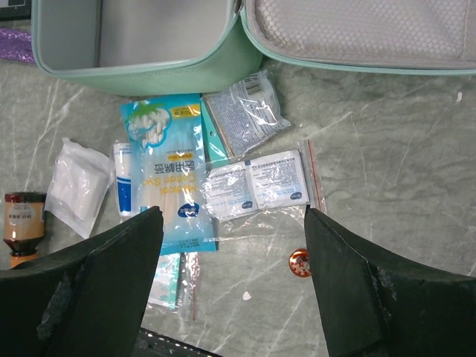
Question: Is the blue packet at (162, 124) right of the gripper or left of it?
Answer: left

Question: How far forward must the end effector still travel before its fingertips draw level with the blue packet at (162, 124)? Report lengths in centimeters. Round it.
Answer: approximately 17cm

